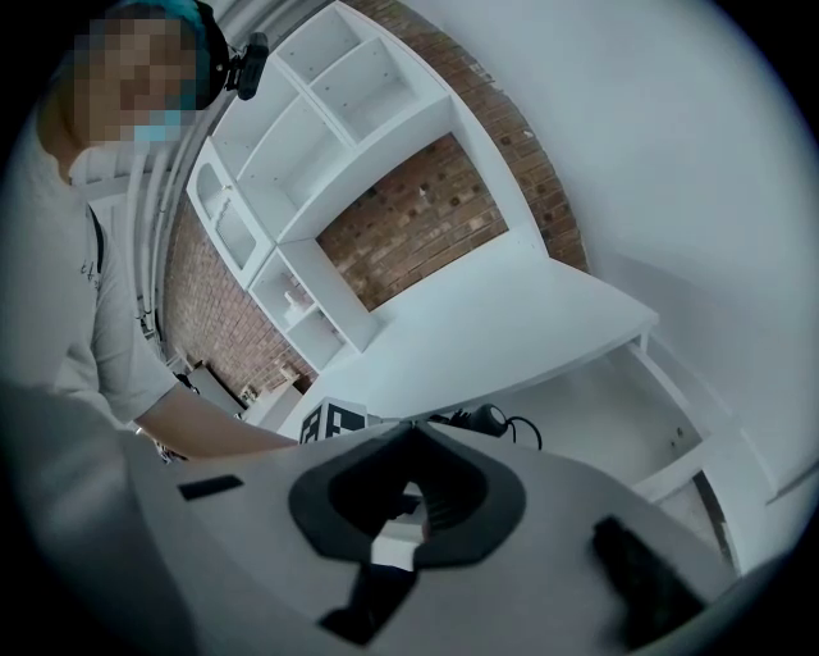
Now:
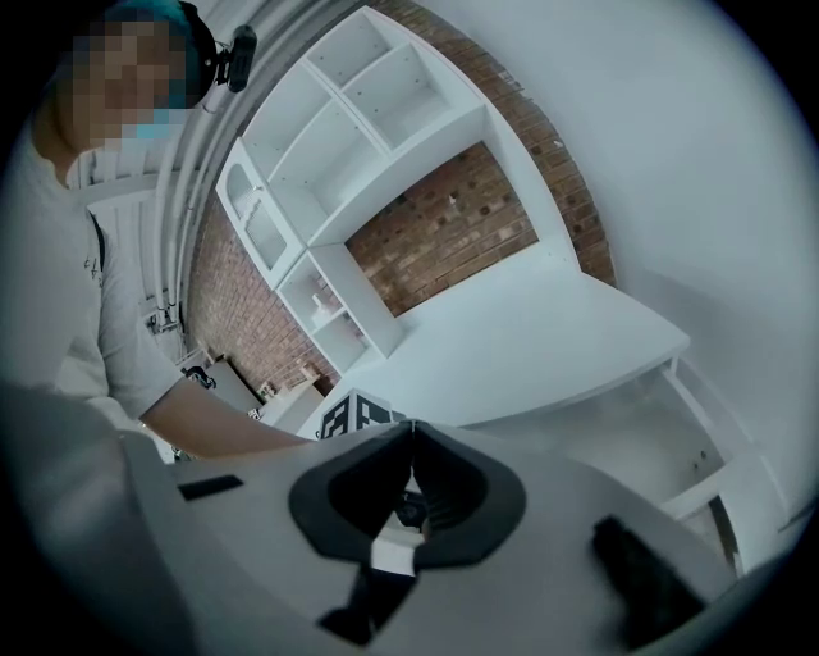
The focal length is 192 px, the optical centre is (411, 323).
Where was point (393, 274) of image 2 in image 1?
[366, 268]
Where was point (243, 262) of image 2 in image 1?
[217, 263]
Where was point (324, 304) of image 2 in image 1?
[296, 301]
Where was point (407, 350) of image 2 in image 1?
[382, 343]
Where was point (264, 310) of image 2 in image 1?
[239, 312]
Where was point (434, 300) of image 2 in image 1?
[407, 292]
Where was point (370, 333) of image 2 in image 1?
[344, 329]
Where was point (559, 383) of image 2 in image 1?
[524, 365]
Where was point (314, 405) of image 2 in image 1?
[292, 406]
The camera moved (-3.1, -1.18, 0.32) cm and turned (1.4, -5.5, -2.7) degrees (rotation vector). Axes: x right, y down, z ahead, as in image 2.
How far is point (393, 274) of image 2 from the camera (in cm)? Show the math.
In image 1: (366, 268)
Lens distortion: small
Without the rotation = (366, 268) rotated by (-1.4, 5.5, 2.7) degrees = (388, 272)
Parallax in x = 388 - 393 = -5 px, too small to triangulate
Depth by eye: about 93.4 cm
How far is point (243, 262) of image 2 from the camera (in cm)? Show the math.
In image 1: (217, 263)
Lens distortion: too large to triangulate
Depth by eye: about 117.3 cm
